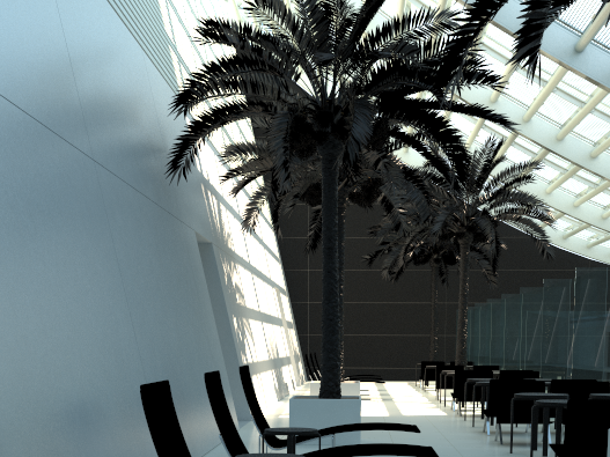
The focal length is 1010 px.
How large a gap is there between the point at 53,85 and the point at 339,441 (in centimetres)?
648

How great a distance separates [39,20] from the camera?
9.75m

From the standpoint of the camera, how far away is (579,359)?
16507mm

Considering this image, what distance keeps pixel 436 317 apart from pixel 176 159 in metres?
22.7

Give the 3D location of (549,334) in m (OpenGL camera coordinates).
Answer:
(4.66, -2.00, -19.36)

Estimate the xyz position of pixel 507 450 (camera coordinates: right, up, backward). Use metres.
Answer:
(2.71, -2.90, -13.20)

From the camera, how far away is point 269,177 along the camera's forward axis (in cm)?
3981

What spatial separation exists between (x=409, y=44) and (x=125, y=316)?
5.31 metres

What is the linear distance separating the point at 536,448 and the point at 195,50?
45.6 ft

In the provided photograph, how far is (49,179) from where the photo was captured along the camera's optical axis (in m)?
8.57

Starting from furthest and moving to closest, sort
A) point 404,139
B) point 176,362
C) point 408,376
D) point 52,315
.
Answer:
point 408,376 > point 404,139 > point 176,362 > point 52,315

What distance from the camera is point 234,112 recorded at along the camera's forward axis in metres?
14.7

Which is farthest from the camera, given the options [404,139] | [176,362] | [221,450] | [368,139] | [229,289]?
[229,289]

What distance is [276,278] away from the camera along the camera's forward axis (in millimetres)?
33978

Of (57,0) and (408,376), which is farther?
(408,376)

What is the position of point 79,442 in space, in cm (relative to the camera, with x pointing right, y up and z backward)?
(-169, -156, -738)

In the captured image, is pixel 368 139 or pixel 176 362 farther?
pixel 368 139

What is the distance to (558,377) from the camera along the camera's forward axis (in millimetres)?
19261

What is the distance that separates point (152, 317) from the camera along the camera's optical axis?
37.4 ft

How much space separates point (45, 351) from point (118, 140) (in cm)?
522

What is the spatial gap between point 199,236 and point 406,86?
4.66 meters

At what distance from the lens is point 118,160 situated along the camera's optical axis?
11779mm

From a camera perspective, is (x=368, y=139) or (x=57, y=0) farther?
(x=368, y=139)
